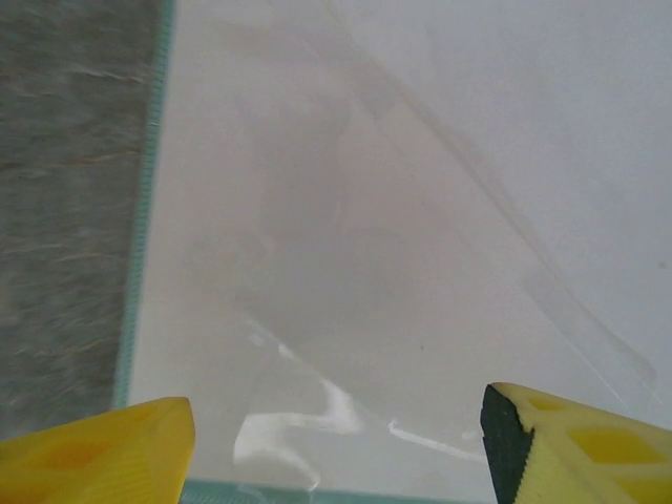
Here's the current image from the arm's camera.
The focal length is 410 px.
Input: Range to the spot at [452, 150]? [centimetres]
Output: Around 12.2 cm.
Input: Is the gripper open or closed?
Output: open
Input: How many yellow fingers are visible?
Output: two
Input: At what distance from the camera does the spot at [368, 210] appear? [centimetres]
Output: Around 12.4 cm.
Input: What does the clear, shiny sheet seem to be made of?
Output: transparent plastic
Input: So how far is the spot at [286, 429] from the spot at [368, 210]? [centimetres]
Output: Around 7.9 cm.
Input: Tell me how far it is between the spot at [210, 282] and the spot at [452, 150]. [centimetres]
Output: Around 8.3 cm.
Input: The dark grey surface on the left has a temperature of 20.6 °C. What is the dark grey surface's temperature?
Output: 20.6 °C
